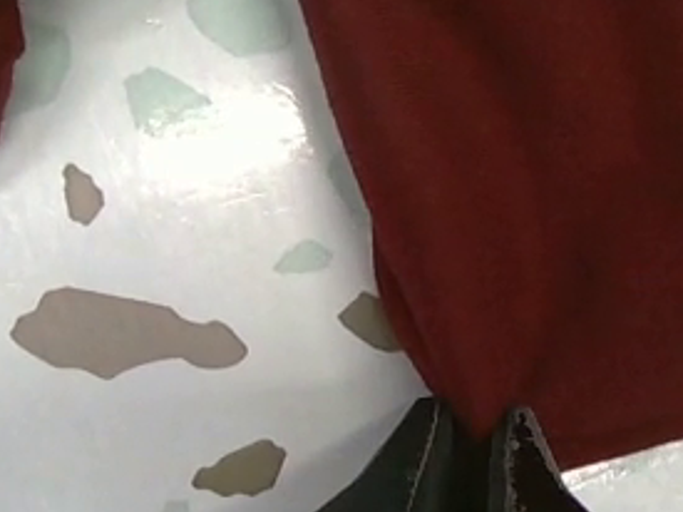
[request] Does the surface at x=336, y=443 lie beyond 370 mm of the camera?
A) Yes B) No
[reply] B)
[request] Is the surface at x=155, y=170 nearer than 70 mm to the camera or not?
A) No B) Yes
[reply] A)
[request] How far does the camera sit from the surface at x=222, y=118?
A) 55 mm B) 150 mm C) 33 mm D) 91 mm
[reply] B)
